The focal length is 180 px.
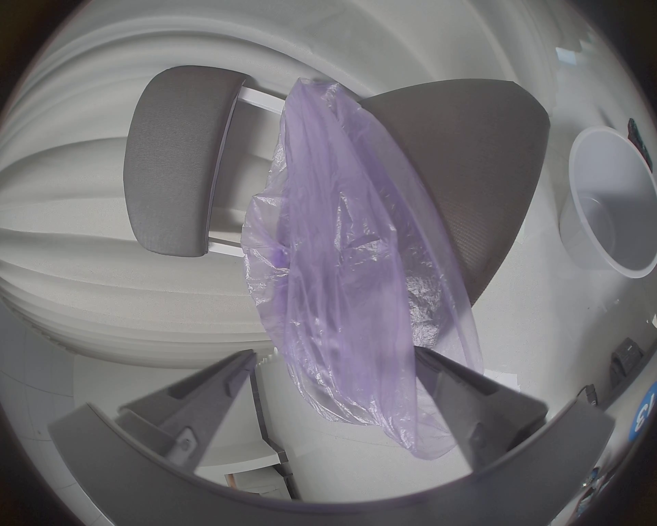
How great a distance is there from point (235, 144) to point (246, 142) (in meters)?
0.027

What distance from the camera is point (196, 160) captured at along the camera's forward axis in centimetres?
24.8

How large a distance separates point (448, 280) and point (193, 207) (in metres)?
0.415

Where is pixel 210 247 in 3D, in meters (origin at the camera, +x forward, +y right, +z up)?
(0.380, -0.284, 0.041)

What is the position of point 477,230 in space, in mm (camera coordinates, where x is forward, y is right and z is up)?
(87, 90, 20)

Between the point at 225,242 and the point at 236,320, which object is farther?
the point at 236,320

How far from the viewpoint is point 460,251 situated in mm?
95

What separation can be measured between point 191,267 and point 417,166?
0.565m

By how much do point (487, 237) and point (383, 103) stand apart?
18.7 cm

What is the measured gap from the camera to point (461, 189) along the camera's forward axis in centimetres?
9.3

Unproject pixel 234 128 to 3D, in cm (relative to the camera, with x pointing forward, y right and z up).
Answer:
(29.3, -19.9, 28.9)

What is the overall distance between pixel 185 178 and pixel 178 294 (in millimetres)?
469

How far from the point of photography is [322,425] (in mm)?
847

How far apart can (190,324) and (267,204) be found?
679 mm

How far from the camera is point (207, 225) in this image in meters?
0.339

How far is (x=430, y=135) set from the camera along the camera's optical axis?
10.9 cm

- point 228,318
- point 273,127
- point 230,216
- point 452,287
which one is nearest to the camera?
point 452,287

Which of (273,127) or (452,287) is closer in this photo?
(452,287)

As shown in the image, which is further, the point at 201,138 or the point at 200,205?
the point at 200,205

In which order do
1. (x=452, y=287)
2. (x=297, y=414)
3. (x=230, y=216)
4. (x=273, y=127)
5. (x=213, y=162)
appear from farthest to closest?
(x=297, y=414)
(x=230, y=216)
(x=273, y=127)
(x=213, y=162)
(x=452, y=287)

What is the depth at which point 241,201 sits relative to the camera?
0.389 meters

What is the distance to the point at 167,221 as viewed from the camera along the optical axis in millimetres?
280

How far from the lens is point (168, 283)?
0.401 meters
